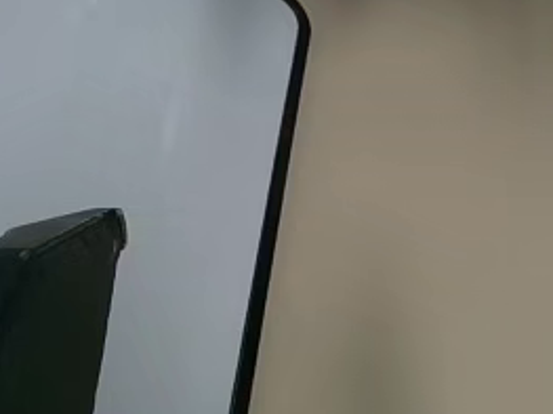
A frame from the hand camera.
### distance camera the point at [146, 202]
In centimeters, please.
About 19.7 cm

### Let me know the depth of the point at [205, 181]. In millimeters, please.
About 209 mm

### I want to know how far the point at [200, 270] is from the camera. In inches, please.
About 7.8 in

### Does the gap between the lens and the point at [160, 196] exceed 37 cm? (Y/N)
N

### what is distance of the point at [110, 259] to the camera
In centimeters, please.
About 10.2 cm

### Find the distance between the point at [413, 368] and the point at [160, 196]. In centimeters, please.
About 7.4 cm

